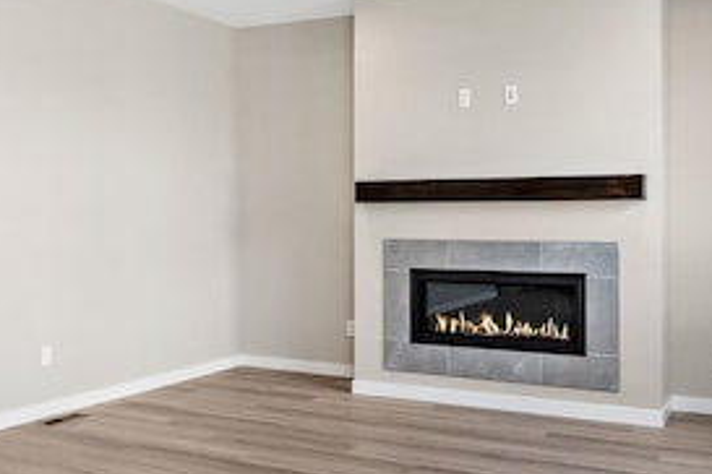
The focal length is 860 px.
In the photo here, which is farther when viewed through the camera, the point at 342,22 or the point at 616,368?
the point at 342,22

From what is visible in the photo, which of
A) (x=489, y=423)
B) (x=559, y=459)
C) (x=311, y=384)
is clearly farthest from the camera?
(x=311, y=384)

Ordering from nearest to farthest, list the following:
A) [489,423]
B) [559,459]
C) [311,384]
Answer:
[559,459] < [489,423] < [311,384]

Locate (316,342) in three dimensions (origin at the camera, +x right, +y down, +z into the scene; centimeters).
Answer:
(-31, 80, 656)

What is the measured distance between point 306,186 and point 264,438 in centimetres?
245

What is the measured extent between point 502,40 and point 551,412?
7.54 feet

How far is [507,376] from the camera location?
5.39 m

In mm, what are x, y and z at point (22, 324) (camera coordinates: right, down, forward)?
(-1932, 502, 4879)

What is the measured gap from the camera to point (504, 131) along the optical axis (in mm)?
5383

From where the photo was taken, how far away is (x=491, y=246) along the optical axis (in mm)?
5454

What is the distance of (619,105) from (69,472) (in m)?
3.59

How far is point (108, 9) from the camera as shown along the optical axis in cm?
548

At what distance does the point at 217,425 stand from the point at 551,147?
8.45 ft

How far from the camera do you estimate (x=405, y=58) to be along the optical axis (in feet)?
18.6

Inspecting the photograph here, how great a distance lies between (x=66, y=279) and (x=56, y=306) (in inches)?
6.9

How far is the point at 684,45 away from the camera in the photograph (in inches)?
211

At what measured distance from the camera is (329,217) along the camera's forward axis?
255 inches

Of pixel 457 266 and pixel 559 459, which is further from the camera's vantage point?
pixel 457 266

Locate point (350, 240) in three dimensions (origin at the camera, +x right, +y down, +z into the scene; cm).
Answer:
(-5, 2, 640)

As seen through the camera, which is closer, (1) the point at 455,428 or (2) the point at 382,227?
(1) the point at 455,428

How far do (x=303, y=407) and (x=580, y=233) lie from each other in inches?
78.8

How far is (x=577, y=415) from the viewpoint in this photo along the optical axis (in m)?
5.16

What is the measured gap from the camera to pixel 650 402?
500cm
